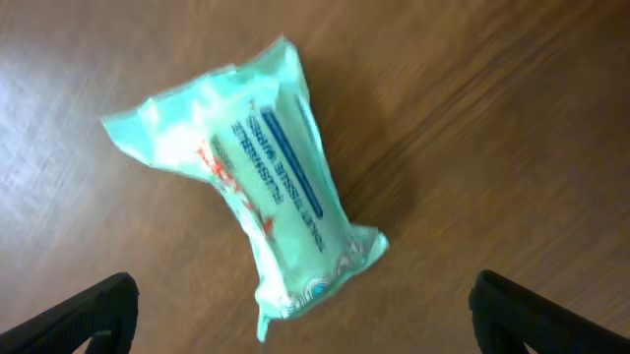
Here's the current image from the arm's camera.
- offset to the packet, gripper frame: left by 1.3 in; up by 1.4 in; forward by 1.6 in
